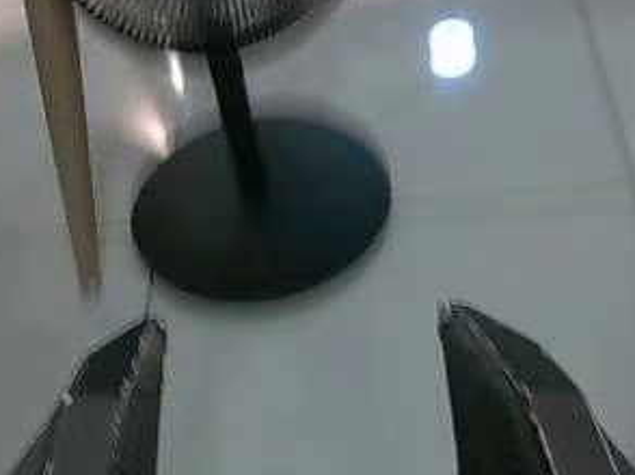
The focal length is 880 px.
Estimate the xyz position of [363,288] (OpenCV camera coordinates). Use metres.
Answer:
(0.048, 0.053, 0.949)

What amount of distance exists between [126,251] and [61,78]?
0.907ft

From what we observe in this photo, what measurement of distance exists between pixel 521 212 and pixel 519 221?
0.014 m

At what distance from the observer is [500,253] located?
95.9cm

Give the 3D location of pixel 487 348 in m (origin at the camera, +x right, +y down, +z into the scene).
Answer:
(0.019, 0.012, 0.100)

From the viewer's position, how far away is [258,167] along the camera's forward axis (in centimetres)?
99.5

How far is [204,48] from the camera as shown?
0.742 meters

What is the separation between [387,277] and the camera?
954 mm

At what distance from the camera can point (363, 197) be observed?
3.327ft

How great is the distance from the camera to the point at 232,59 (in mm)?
795

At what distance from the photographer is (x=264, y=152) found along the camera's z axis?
1.072 meters

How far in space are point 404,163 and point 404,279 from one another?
0.574ft

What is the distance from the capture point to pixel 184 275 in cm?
97.0

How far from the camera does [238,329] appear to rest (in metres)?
0.931

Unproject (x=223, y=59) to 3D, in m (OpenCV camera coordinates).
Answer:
(-0.085, -0.161, 0.789)

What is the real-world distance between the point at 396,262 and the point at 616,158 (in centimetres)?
28.3

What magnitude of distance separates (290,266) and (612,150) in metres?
0.395
